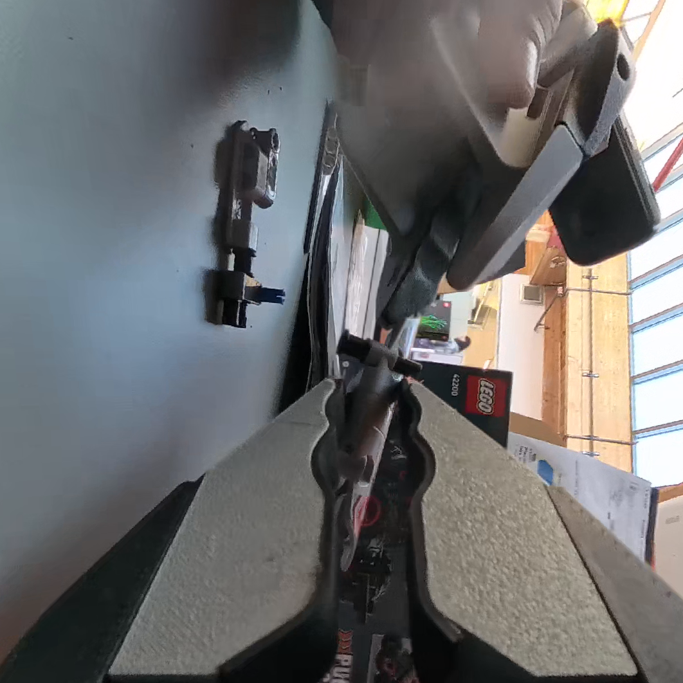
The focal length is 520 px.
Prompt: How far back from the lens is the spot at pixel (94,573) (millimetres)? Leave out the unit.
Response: 74

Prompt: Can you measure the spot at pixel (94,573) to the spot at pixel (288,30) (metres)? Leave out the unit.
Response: 0.209

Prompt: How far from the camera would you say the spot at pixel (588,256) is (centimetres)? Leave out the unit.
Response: 27.4

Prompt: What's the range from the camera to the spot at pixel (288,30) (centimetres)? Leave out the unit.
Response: 22.1

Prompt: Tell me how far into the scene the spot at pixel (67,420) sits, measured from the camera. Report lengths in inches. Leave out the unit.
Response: 3.7

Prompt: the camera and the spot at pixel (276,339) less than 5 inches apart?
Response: Nope.

